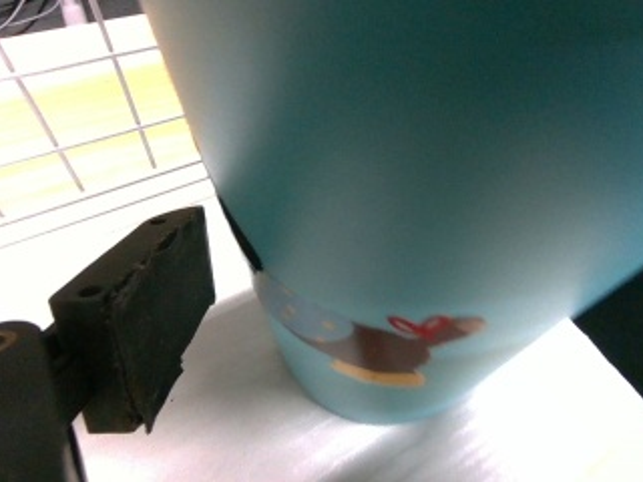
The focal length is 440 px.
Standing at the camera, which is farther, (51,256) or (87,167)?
(87,167)

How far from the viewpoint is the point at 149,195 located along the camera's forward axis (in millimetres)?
200

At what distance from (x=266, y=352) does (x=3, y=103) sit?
22.2 cm

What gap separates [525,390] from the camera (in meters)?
0.119

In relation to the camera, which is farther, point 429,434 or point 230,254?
point 230,254

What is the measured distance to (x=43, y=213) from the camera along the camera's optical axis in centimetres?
20.0

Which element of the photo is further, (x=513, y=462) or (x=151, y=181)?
(x=151, y=181)

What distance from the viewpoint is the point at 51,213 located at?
20.0 centimetres

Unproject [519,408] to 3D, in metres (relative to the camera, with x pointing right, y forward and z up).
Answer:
(0.055, 0.117, -0.047)

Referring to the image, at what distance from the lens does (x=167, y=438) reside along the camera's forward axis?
11.2 cm

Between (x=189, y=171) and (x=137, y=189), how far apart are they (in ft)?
0.080

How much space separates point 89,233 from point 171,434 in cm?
8.3

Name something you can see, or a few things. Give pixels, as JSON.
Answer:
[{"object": "teal cup", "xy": [453, 181]}]

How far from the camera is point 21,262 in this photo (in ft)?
0.490

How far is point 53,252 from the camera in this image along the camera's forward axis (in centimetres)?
15.4

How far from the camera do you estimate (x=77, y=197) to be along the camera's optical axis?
0.667ft

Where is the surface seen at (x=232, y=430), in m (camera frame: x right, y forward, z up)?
(-0.023, 0.113, -0.049)

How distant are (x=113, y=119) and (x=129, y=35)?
0.099 m
